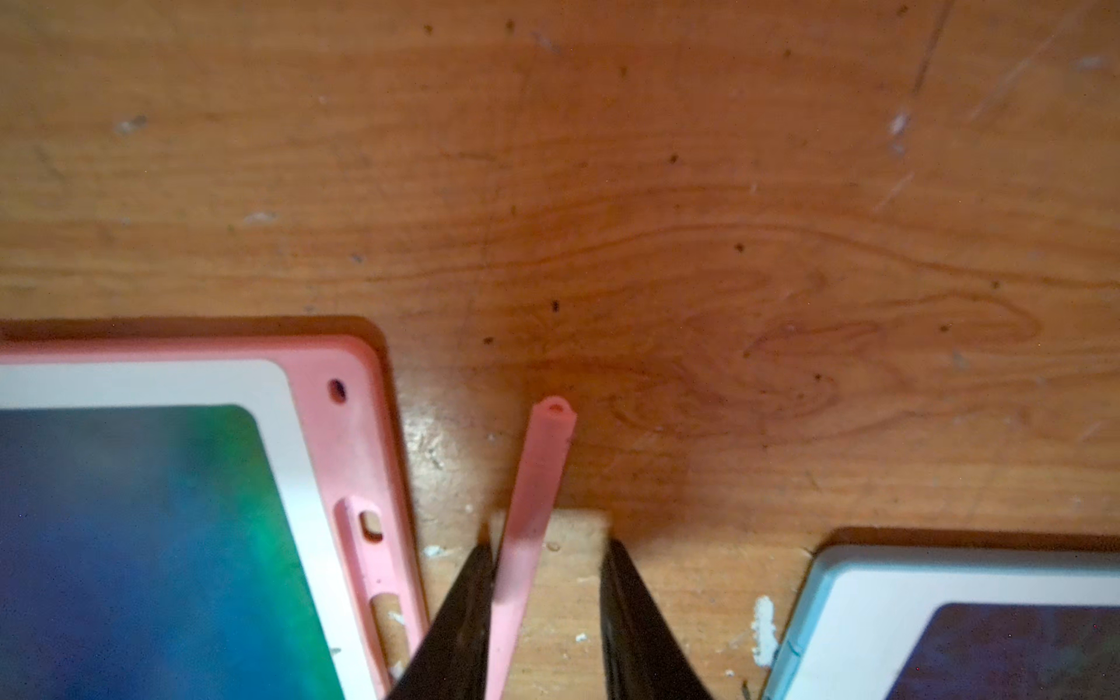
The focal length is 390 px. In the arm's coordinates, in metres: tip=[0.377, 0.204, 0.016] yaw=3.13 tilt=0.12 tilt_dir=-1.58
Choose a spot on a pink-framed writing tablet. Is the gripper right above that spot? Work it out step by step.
Pink-framed writing tablet: pixel (200, 462)
Spot straight below the gripper: (553, 565)
Offset right in the image ≈ -0.074 m
Offset up in the image ≈ 0.029 m
Image right, in the arm's axes = (cos(yaw), sin(yaw)) = (cos(3.13), sin(3.13)) = (-1.000, 0.012)
Image up, in the arm's axes = (-sin(yaw), cos(yaw)) = (-0.012, -1.000)
Move = offset right × image right + offset up × image up = -0.074 × (-1.000, 0.012) + 0.029 × (-0.012, -1.000) = (0.074, -0.030) m
Goal = tip + move = (0.377, 0.204) + (0.074, -0.030) = (0.451, 0.174) m
Distance to move = √(0.074² + (-0.030)²) = 0.080 m
Lined up (within 0.02 m)? 0.080 ≥ 0.02, so no
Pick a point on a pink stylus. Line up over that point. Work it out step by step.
Pink stylus: pixel (554, 416)
Spot straight below the gripper: (553, 565)
Offset right in the image ≈ 0.001 m
Offset up in the image ≈ 0.039 m
Image right, in the arm's axes = (cos(yaw), sin(yaw)) = (cos(3.13), sin(3.13)) = (-1.000, 0.012)
Image up, in the arm's axes = (-sin(yaw), cos(yaw)) = (-0.012, -1.000)
Move = offset right × image right + offset up × image up = 0.001 × (-1.000, 0.012) + 0.039 × (-0.012, -1.000) = (-0.001, -0.039) m
Goal = tip + move = (0.377, 0.204) + (-0.001, -0.039) = (0.376, 0.165) m
Distance to move = √((-0.001)² + (-0.039)²) = 0.039 m
Lined up before moving (within 0.02 m)? 0.039 ≥ 0.02, so no
